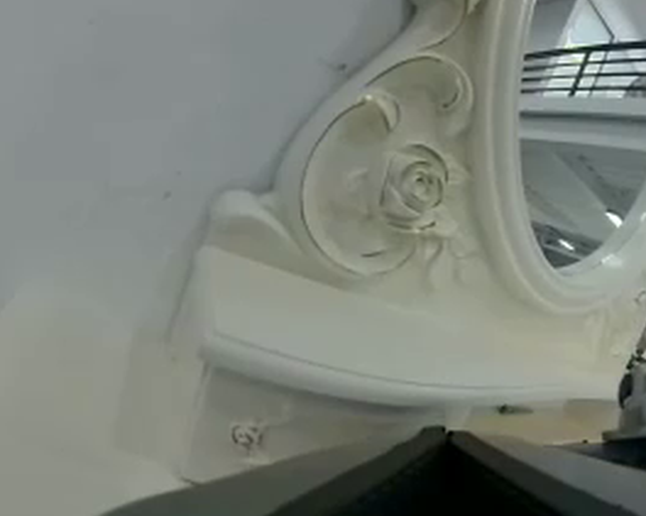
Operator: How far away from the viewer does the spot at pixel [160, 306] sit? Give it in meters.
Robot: 0.284 m
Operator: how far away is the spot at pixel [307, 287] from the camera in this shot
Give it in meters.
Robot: 0.280 m
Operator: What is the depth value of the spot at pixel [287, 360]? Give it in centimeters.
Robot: 15.0 cm
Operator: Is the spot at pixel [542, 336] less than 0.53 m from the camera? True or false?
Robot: True
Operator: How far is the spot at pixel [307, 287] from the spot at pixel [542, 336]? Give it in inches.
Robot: 12.8 in
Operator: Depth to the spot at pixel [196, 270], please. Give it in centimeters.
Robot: 24.1 cm
